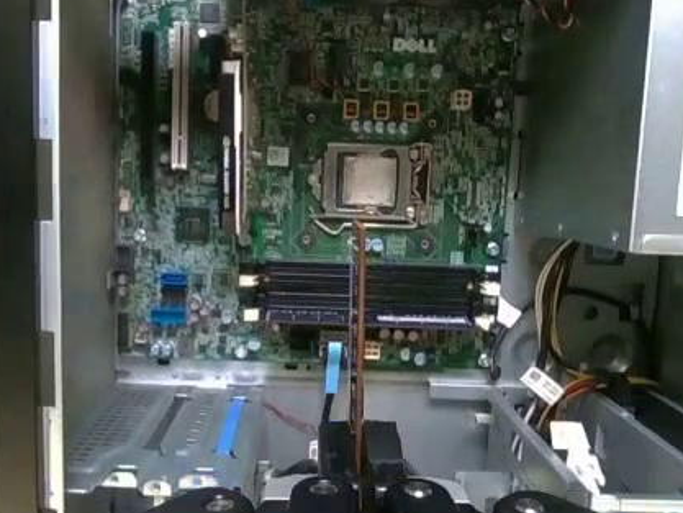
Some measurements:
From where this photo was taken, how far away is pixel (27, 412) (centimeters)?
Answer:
Roughly 25.5 centimeters from the viewpoint.
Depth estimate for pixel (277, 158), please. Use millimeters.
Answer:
Estimated at 403 millimeters.
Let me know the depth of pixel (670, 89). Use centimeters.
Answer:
I'd estimate 26.9 centimeters.
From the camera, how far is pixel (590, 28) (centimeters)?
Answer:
Somewhere near 32.2 centimeters.
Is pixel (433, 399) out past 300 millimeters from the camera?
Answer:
Yes.
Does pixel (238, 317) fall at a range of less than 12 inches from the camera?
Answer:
No.
